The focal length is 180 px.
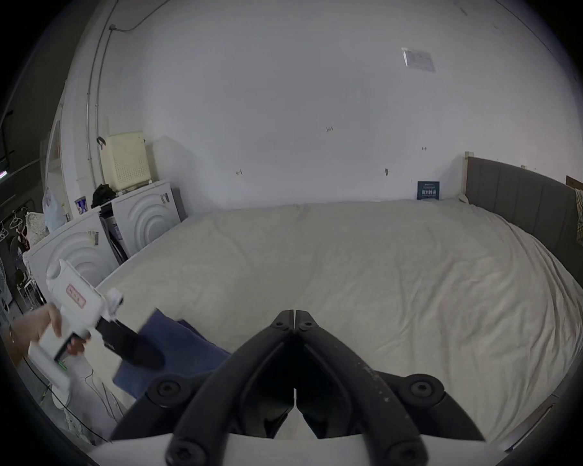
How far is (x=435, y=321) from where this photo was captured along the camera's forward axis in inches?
10.58

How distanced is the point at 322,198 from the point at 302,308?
88.8 centimetres

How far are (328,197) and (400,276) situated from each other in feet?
2.658

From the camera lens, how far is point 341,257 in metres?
0.534

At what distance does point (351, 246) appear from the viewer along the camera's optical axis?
0.584 meters

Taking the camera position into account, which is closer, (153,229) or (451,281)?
(451,281)

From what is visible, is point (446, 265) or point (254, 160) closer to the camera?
point (446, 265)

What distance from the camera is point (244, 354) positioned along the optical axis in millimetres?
64

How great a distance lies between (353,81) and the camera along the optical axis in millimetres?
800

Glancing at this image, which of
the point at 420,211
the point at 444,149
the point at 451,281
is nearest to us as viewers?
the point at 451,281

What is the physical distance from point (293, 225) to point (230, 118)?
889 millimetres

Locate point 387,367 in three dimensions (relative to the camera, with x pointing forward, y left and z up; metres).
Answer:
(0.224, -0.158, -0.227)

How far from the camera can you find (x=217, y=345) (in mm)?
312

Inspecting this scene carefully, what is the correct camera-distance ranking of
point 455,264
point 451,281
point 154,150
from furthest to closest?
point 154,150, point 455,264, point 451,281

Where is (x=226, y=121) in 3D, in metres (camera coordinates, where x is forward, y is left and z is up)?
(1.060, 0.455, 0.765)

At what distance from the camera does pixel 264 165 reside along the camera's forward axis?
1.147 metres

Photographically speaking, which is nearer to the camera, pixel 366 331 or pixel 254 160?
pixel 366 331

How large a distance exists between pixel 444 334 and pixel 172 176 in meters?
1.857

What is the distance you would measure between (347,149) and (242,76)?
2.837ft

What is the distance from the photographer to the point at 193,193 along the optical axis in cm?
135.9

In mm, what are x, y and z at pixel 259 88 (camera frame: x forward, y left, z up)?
(924, 212, 927)

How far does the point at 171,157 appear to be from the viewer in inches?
49.50

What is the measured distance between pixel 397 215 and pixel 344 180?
0.431 m
